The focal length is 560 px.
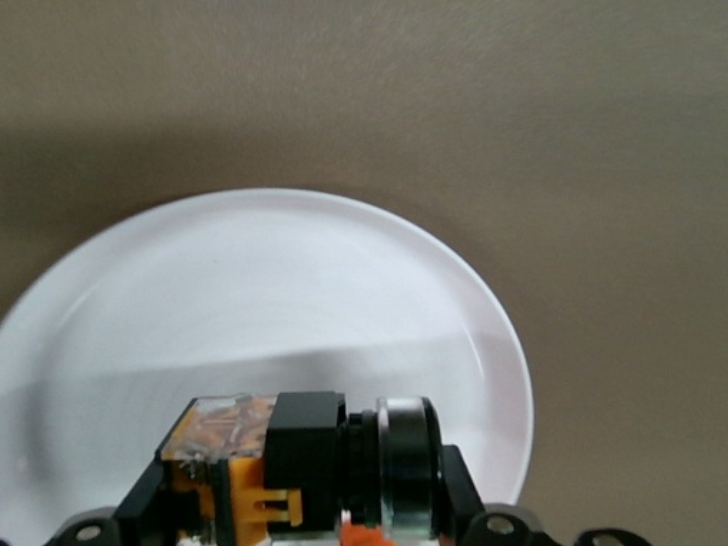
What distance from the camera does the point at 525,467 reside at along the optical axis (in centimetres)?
20.2

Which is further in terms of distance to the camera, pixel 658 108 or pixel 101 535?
pixel 658 108

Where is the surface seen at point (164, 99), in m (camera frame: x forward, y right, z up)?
(0.161, -0.059, 0.051)

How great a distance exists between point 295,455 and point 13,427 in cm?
10.3

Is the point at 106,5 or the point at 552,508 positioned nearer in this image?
the point at 106,5

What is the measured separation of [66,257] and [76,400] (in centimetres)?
5.2

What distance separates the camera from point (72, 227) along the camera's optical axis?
16.6 centimetres

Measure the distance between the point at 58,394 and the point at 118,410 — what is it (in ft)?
0.062

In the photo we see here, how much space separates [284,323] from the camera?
18.3 cm

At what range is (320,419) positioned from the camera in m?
0.134

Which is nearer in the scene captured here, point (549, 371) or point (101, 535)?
point (101, 535)

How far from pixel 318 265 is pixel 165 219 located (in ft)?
0.161

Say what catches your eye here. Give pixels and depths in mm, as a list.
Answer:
- orange switch (300, 470): 123 mm

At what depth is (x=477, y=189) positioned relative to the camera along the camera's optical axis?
188mm

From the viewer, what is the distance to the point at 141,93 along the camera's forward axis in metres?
0.159

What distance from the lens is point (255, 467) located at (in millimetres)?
122

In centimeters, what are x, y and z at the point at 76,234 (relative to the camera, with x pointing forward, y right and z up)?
(16.6, -8.8, 1.2)

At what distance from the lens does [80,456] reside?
0.592 feet
